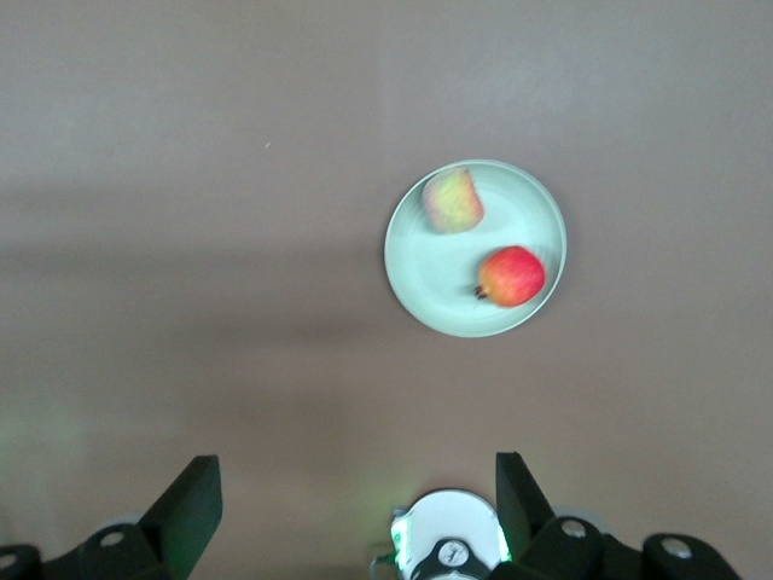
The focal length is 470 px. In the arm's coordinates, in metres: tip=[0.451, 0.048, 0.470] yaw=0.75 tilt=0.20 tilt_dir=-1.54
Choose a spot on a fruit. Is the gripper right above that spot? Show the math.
Fruit: at (511, 277)
Where the gripper would land: (425, 242)
Gap right in the picture ≈ 0.104 m
Gap up in the picture ≈ -0.028 m
Picture right, in the arm's axes = (cos(yaw), sin(yaw)) = (cos(0.75), sin(0.75)) = (0.732, 0.682)
Picture up, in the arm's axes = (-sin(yaw), cos(yaw)) = (-0.682, 0.732)
Move = gap right · picture right + gap up · picture up = 0.104 · (0.732, 0.682) + (-0.028) · (-0.682, 0.732) = (0.095, 0.050) m
New position = tip + move = (0.451, 0.048) + (0.095, 0.050) = (0.546, 0.098) m
Distance to move = √(0.095² + 0.050²) = 0.107 m
Lined up (within 0.02 m)? 0.107 ≥ 0.02, so no
